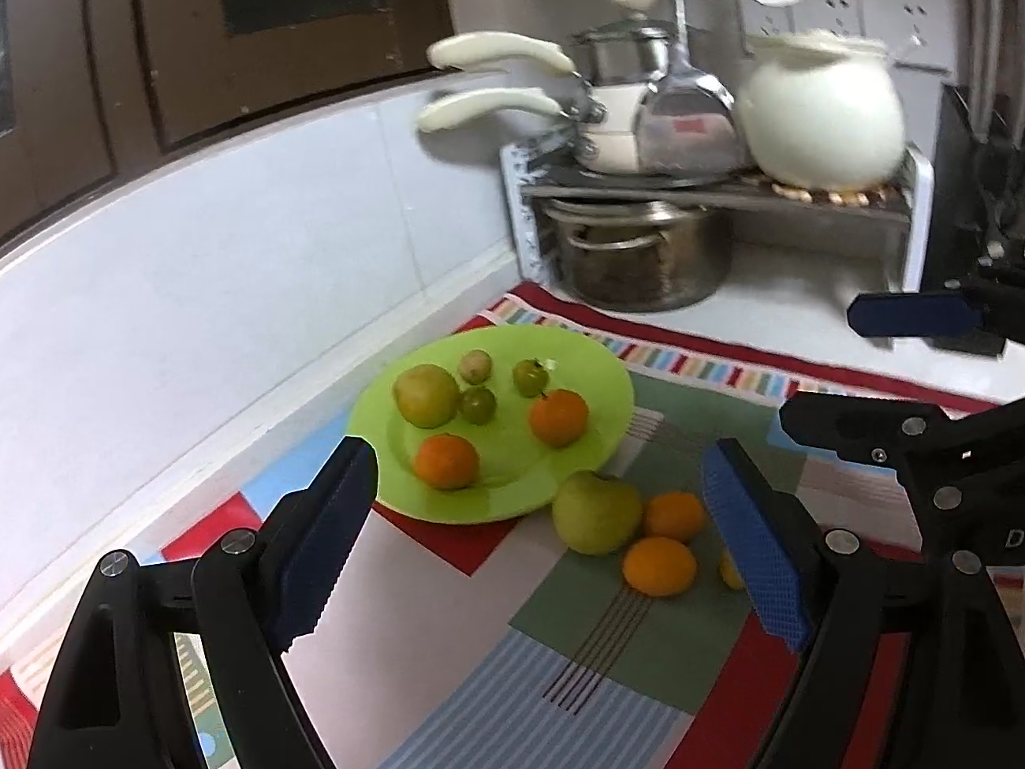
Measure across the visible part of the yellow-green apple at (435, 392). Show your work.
Actual size ≈ 4.9 cm
Opposite edges: (397, 409), (457, 384)
Size in the image = √((457 - 397)² + (409 - 384)²) = 65 px
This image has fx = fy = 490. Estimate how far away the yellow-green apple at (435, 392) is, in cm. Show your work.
Distance from the camera = focal length × actual size / size in the image = 490 × 4.9 / 65 = 36.9 cm
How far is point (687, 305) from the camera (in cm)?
47.2
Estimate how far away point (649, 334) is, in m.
0.443
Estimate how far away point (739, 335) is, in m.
0.417
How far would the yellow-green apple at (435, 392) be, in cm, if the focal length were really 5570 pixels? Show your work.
Distance from the camera = focal length × actual size / size in the image = 5570 × 4.9 / 65 = 419.9 cm
